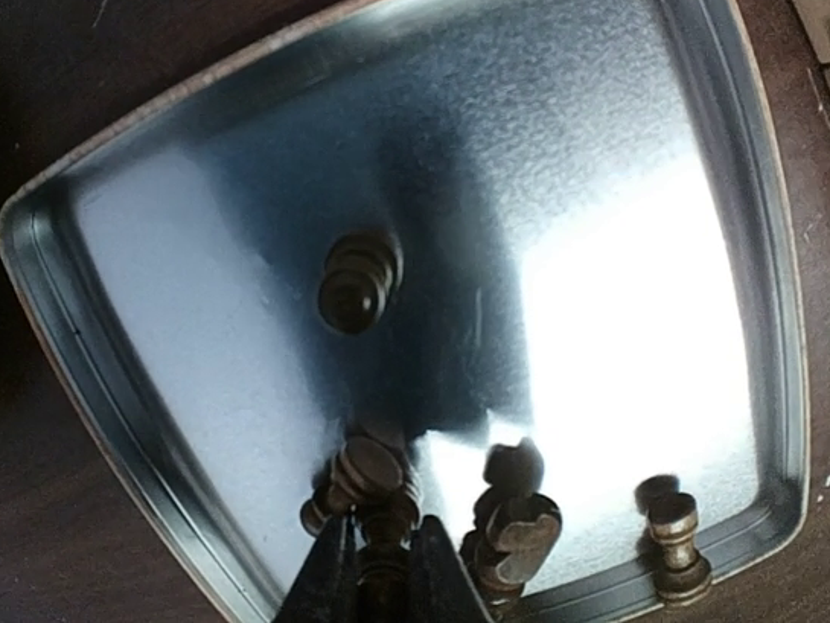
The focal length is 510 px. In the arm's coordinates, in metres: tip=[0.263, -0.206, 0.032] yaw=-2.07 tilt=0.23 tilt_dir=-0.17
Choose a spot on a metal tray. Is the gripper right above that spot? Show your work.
Metal tray: pixel (608, 121)
Going straight down, the gripper lands at: (386, 513)
Offset right in the image ≈ 0.044 m
Offset up in the image ≈ 0.082 m
Image right, in the arm's axes = (cos(yaw), sin(yaw)) = (cos(-2.07), sin(-2.07)) = (-0.479, -0.878)
Image up, in the arm's axes = (-sin(yaw), cos(yaw)) = (0.878, -0.479)
Move = offset right × image right + offset up × image up = 0.044 × (-0.479, -0.878) + 0.082 × (0.878, -0.479) = (0.051, -0.078) m
Target = tip + move = (0.263, -0.206) + (0.051, -0.078) = (0.314, -0.284) m
Length of the move = √(0.051² + (-0.078)²) = 0.093 m
Lined up (within 0.02 m)? 0.093 ≥ 0.02, so no
